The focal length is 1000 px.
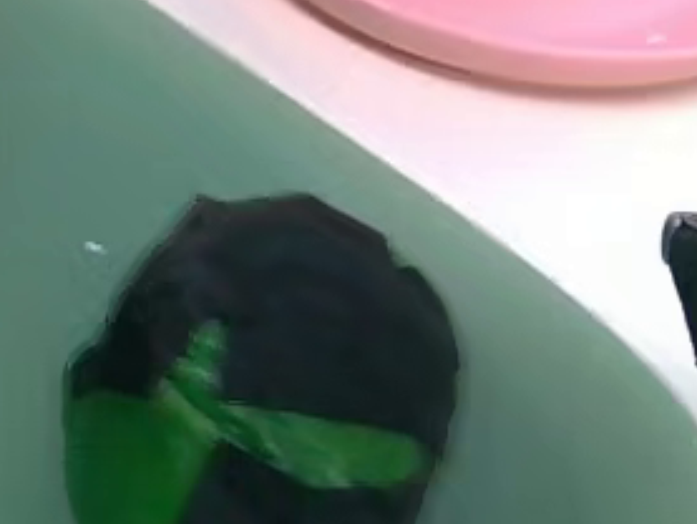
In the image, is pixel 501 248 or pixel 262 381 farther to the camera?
pixel 501 248

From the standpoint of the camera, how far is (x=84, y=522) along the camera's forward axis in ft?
0.47

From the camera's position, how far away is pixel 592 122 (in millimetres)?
253

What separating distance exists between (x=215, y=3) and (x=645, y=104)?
0.378ft

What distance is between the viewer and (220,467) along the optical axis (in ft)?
0.45

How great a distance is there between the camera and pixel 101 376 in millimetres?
145

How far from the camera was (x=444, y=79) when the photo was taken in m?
0.26

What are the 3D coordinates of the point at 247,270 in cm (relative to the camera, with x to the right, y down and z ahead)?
(-1.5, 0.1, 14.4)

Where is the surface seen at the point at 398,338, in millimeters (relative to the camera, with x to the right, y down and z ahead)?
(7, 11, 151)

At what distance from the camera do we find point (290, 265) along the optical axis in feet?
0.48

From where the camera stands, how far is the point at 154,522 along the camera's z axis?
0.14 metres

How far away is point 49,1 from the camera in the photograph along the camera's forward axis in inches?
10.16

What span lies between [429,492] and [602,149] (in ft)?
0.35

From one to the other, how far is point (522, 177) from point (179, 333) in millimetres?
124

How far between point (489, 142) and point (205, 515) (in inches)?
5.34

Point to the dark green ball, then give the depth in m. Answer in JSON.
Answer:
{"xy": [260, 409], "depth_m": 0.137}
